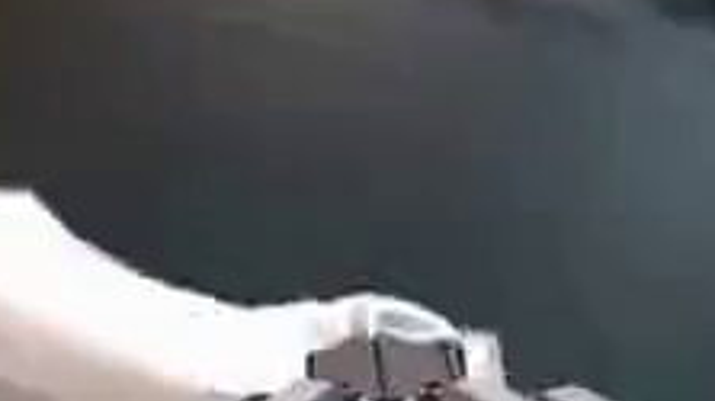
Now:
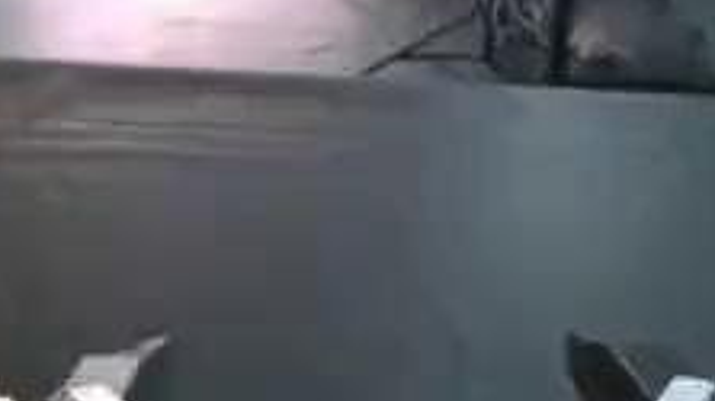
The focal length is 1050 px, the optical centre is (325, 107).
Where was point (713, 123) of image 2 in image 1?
out of view
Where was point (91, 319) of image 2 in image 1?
[186, 235]
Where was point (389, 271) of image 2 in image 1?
[547, 250]
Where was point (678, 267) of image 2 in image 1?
out of view
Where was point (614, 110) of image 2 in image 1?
out of view
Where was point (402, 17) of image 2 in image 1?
out of view
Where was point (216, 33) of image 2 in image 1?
out of view
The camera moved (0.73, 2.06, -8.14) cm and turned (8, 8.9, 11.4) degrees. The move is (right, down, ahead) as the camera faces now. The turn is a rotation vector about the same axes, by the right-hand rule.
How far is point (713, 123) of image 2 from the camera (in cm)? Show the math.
Same point in image 1: out of view, so can't triangulate
Estimated depth ~ 57.5 cm
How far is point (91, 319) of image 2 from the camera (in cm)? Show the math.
Same point in image 1: (186, 235)
Lens distortion: small
Without the rotation = (186, 235) rotated by (-8, -8.9, -11.4) degrees = (55, 437)
Parallax in y = 437 - 319 = 118 px
Pixels from centre = 437 - 107 = 330 px
Depth = (focal length * move down - pixels from centre * move ahead) / parallax = (1050 * 2.06 - 330 * (-8.14)) / 118 = (2163 - (-2686.2)) / 118 = 4849.2 / 118 = 41.1 cm
